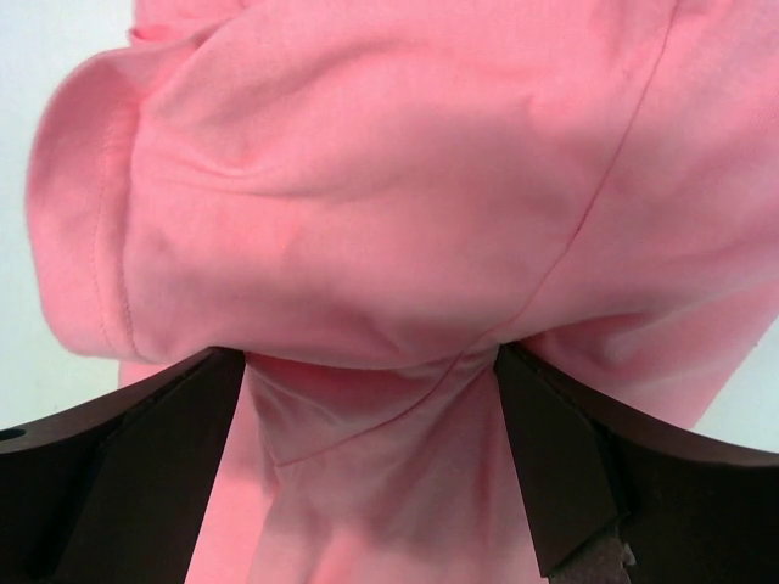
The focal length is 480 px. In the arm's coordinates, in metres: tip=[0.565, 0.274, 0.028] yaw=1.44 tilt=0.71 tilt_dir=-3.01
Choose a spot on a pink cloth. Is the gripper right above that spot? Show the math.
Pink cloth: pixel (356, 194)
Where the gripper would land: (369, 352)
Gap right in the image: about 0.002 m
Gap up in the image: about 0.049 m
Image right, in the arm's axes = (cos(yaw), sin(yaw)) = (cos(1.44), sin(1.44)) = (0.130, 0.991)
Image up, in the arm's axes = (-sin(yaw), cos(yaw)) = (-0.991, 0.130)
Move = gap right * image right + gap up * image up = 0.002 * (0.130, 0.991) + 0.049 * (-0.991, 0.130) = (-0.048, 0.008) m
Goal = tip + move = (0.565, 0.274) + (-0.048, 0.008) = (0.517, 0.282) m
Length of the move = sqrt((-0.048)^2 + 0.008^2) = 0.049 m
Lined up (within 0.02 m)? 0.049 >= 0.02, so no
